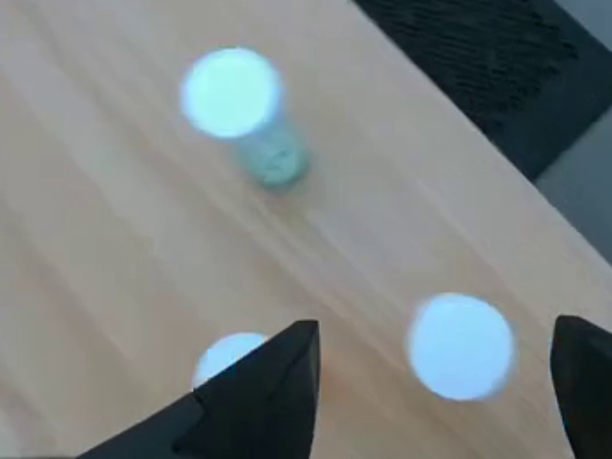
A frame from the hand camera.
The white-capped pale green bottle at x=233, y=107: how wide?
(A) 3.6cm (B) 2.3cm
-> B
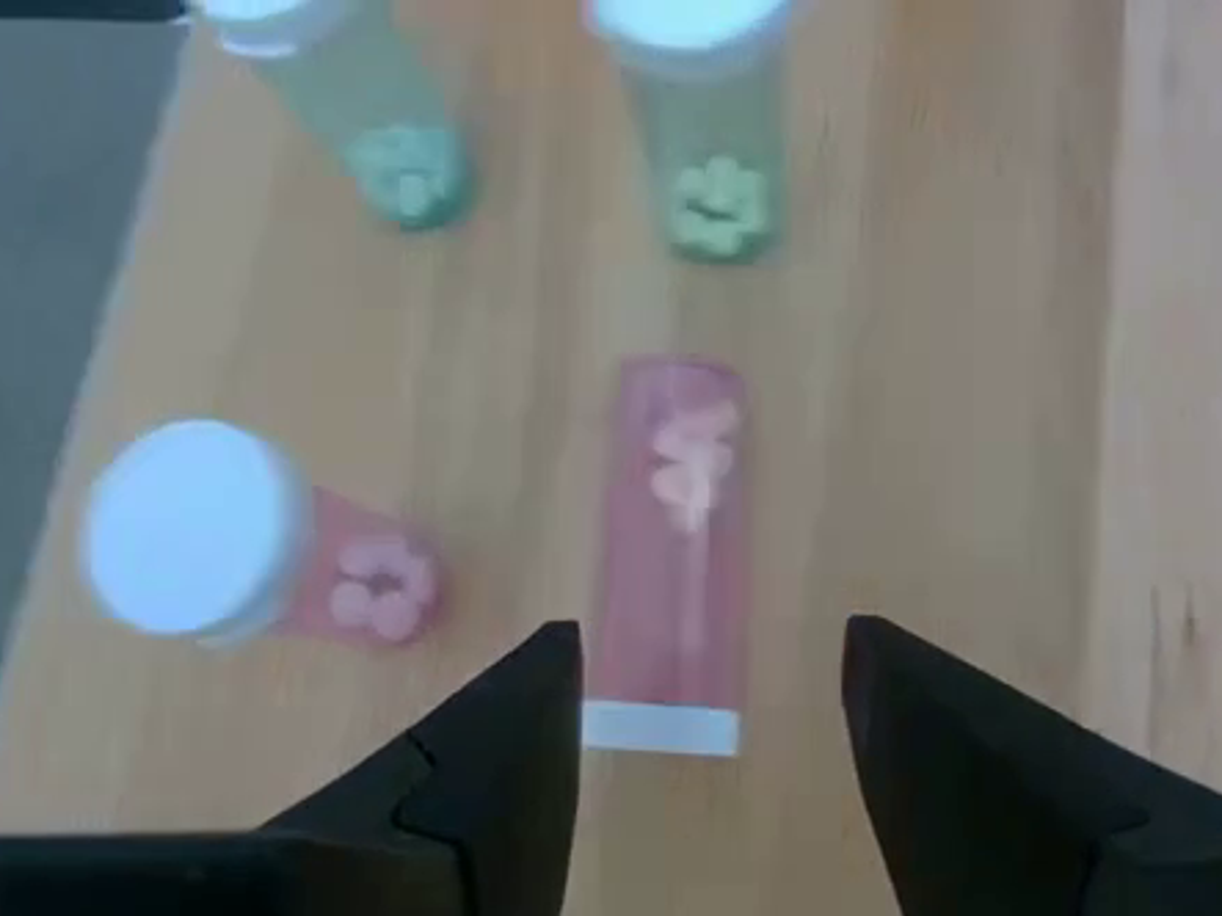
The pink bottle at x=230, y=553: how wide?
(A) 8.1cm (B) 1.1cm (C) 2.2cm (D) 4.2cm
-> C
